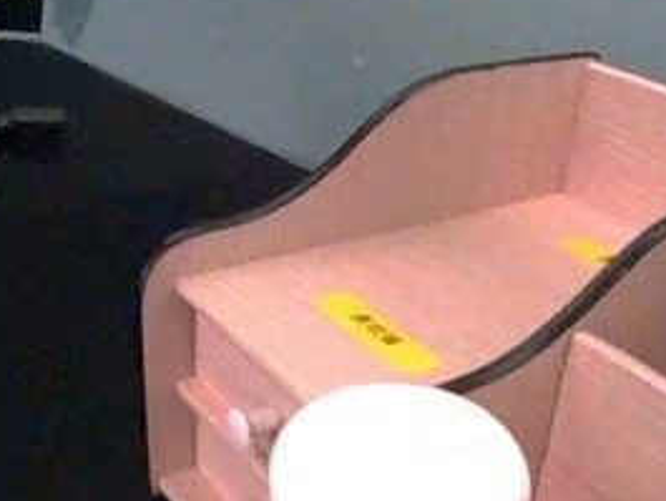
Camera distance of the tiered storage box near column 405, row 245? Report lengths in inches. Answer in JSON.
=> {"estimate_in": 13.7}
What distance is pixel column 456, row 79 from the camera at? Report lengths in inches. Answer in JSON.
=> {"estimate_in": 13.7}
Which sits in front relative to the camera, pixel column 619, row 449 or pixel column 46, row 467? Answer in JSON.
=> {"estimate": "pixel column 619, row 449"}
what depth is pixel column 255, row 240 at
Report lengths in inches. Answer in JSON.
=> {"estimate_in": 12.8}
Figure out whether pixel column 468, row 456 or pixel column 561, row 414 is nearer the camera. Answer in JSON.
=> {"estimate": "pixel column 468, row 456"}
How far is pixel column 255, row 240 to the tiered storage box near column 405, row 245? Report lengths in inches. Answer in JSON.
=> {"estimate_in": 2.2}
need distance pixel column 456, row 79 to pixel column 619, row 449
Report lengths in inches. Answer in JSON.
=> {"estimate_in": 5.9}
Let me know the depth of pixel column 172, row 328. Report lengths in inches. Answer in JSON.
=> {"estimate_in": 12.5}
